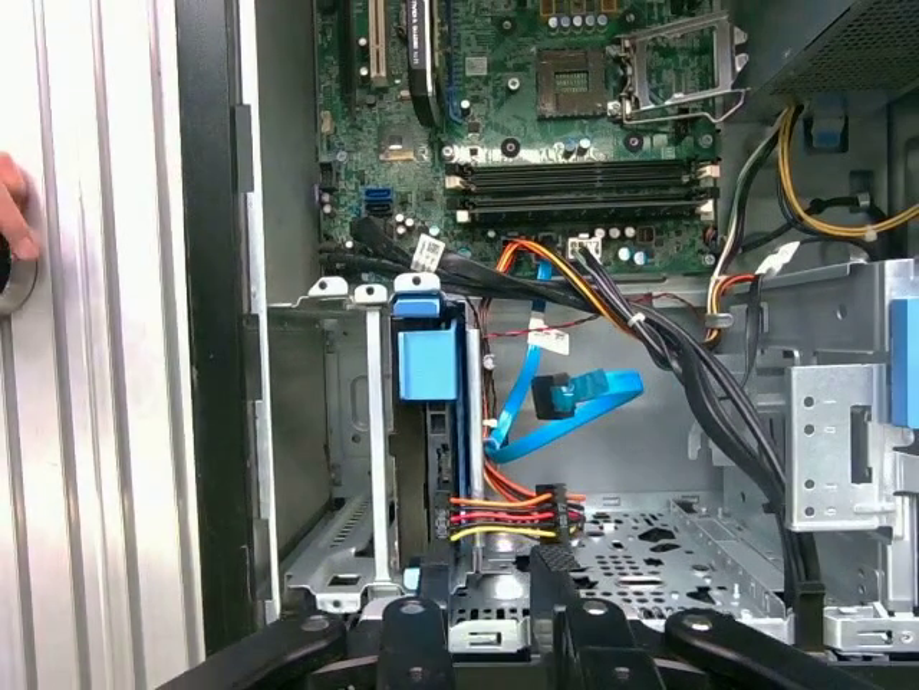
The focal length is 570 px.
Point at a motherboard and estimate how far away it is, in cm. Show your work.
Pixel: (474, 132)
Edges: (320, 137), (717, 137)
Apparent size = 717 − 320 = 397 px
Actual size ≈ 24.3 cm
Distance = focal length × actual size / apparent size = 570 × 24.3 / 397 = 34.9 cm
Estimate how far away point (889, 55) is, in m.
0.269
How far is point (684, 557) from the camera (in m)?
0.288
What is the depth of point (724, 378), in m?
0.268
